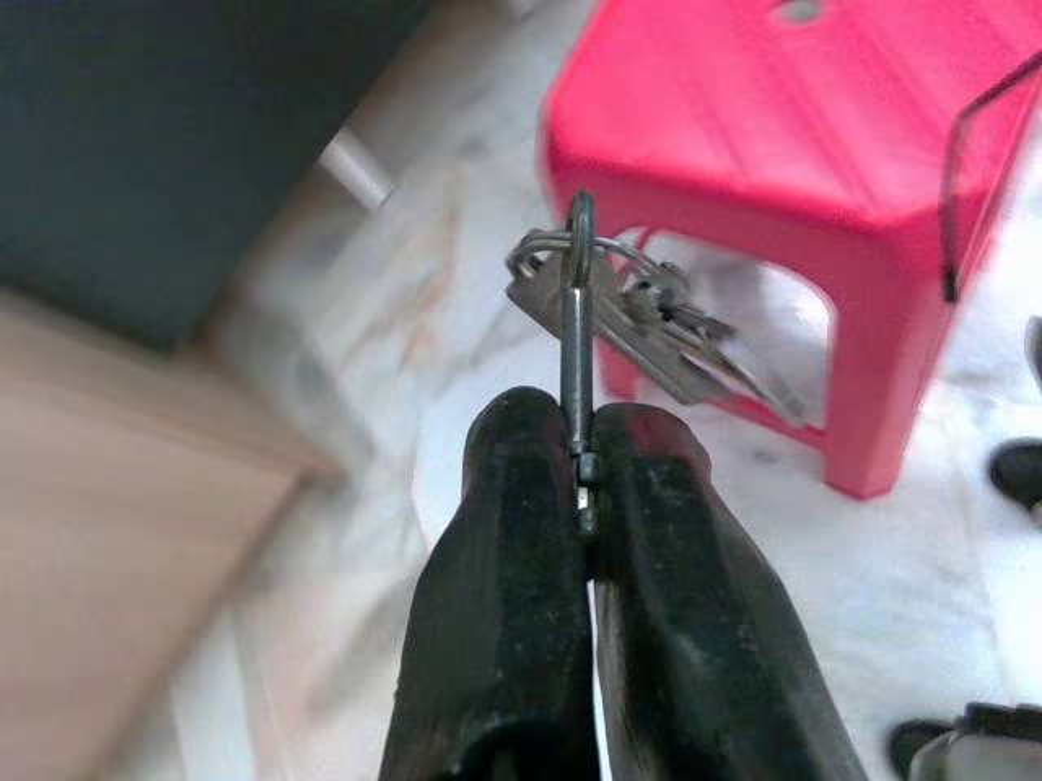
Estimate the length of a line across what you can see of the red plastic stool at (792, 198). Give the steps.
Physical size: about 24.2 cm
Edges: (543, 118), (942, 246)
Size in the image = sqrt((942 - 543)^2 + (246 - 118)^2) = 419 px
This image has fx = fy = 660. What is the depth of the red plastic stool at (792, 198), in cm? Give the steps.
Depth = focal length * physical size / size in the image = 660 * 24.2 / 419 = 38.1 cm
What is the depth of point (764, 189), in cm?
34.4
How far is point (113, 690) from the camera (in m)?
0.78
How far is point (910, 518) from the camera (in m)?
0.64
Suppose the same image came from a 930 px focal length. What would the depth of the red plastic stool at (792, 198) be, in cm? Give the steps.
Depth = focal length * physical size / size in the image = 930 * 24.2 / 419 = 53.7 cm
